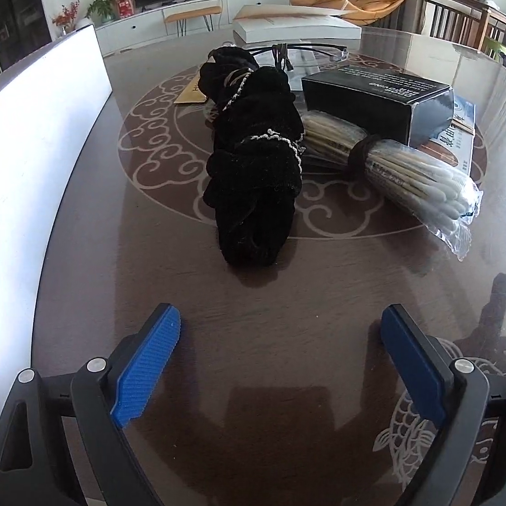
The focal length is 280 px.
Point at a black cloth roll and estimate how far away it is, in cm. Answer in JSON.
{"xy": [255, 162], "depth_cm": 12.5}
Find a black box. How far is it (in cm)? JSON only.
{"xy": [380, 98], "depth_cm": 14.5}
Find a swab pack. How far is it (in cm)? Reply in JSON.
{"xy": [402, 180], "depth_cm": 13.9}
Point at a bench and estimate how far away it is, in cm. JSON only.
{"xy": [192, 13], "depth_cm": 183.3}
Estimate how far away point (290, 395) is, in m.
0.102
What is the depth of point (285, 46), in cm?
23.9
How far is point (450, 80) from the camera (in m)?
0.313
